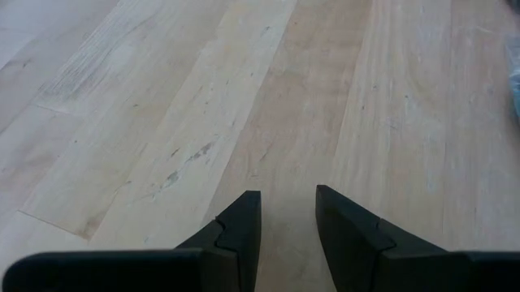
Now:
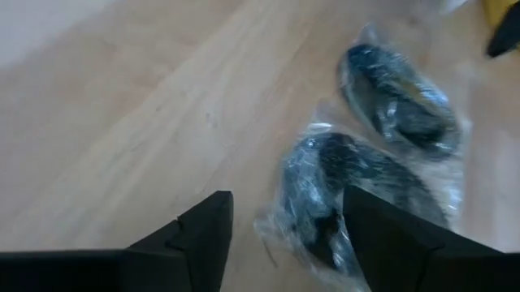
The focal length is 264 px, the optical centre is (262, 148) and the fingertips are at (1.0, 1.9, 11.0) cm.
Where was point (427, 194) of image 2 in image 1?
out of view
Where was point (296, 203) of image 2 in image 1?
out of view
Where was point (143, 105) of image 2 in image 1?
[349, 108]
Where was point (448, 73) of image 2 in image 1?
out of view
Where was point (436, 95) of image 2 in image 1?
out of view
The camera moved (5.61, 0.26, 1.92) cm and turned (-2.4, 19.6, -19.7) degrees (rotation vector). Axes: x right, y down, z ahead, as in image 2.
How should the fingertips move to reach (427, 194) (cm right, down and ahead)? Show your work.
Same point in image 1: out of view, so can't triangulate
Depth ≈ 14.2 cm
Right of the camera = (x − centre x) × depth / focal length = (427 − 262) × 14.2 / 264 = 8.9 cm
Down from the camera = (y − centre y) × depth / focal length = (194 − 148) × 14.2 / 264 = 2.5 cm
Offset = (right, down, depth) − fingertips = (8.9, 2.5, 14.2) − (1.0, 1.9, 11.0) = (7.9, 0.6, 3.2) cm
Between the fingers? no
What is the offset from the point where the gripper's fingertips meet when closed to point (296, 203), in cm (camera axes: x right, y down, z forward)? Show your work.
Same point in image 1: out of view, so can't triangulate
Depth ≈ 11.5 cm
Right of the camera = (x − centre x) × depth / focal length = (296 − 262) × 11.5 / 264 = 1.5 cm
Down from the camera = (y − centre y) × depth / focal length = (203 − 148) × 11.5 / 264 = 2.4 cm
Offset = (right, down, depth) − fingertips = (1.5, 2.4, 11.5) − (1.0, 1.9, 11.0) = (0.5, 0.5, 0.5) cm
Between the fingers? yes
